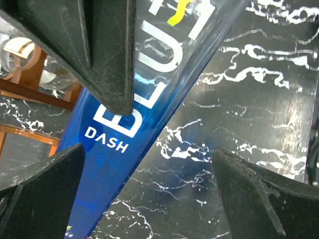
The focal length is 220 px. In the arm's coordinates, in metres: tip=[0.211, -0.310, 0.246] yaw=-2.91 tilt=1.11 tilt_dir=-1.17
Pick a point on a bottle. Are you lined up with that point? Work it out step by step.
Bottle: pixel (111, 164)
Where the gripper would land, going straight down: (146, 147)
Gap right in the picture: about -0.026 m
Gap up in the picture: about -0.011 m
Picture right, in the arm's axes = (cos(yaw), sin(yaw)) = (cos(-2.91), sin(-2.91)) = (-0.973, -0.230)
Picture up, in the arm's axes = (-sin(yaw), cos(yaw)) = (0.230, -0.973)
Move = gap right * picture right + gap up * picture up = -0.026 * (-0.973, -0.230) + (-0.011) * (0.230, -0.973) = (0.023, 0.017) m
Target = tip + move = (0.211, -0.310) + (0.023, 0.017) = (0.234, -0.293) m
Length of the move = sqrt(0.023^2 + 0.017^2) = 0.029 m
Lined up (within 0.02 m)? 0.029 >= 0.02, so no
